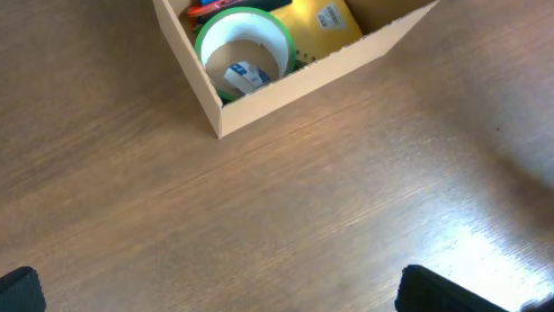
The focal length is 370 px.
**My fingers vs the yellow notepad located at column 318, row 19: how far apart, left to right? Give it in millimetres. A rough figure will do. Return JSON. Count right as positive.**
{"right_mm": 92}

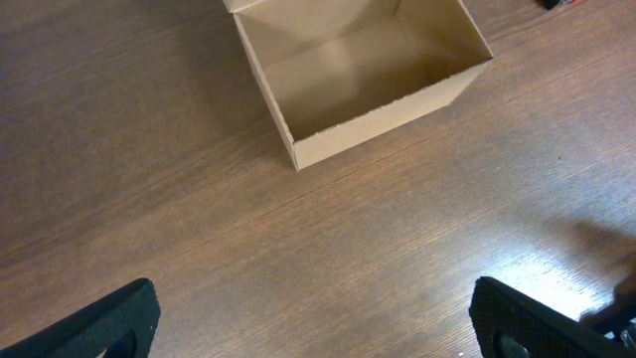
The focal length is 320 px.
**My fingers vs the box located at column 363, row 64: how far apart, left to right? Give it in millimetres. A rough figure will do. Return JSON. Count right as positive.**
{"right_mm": 53}

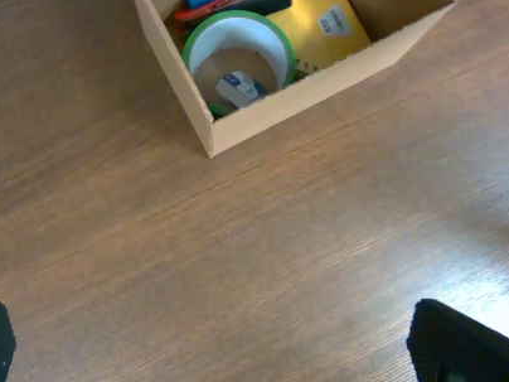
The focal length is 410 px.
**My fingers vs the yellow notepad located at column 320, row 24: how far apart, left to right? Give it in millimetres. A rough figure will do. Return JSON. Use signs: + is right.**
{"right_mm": 92}

